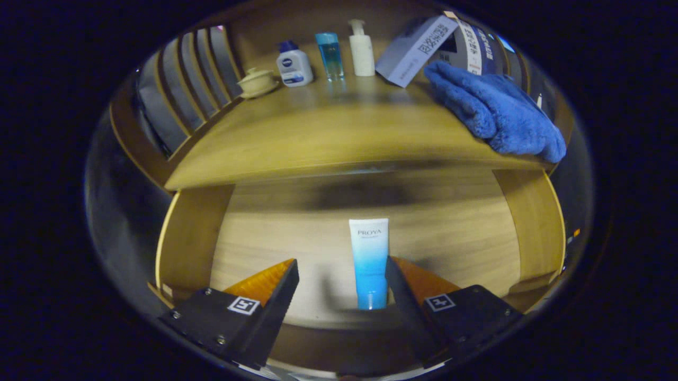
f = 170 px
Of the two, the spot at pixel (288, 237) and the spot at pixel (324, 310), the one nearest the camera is the spot at pixel (324, 310).
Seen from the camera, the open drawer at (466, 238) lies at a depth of 18.6 cm.
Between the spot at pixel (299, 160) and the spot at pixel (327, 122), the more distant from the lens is the spot at pixel (327, 122).
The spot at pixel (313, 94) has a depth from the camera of 23.3 cm.
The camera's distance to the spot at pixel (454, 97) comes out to 12.5 cm.
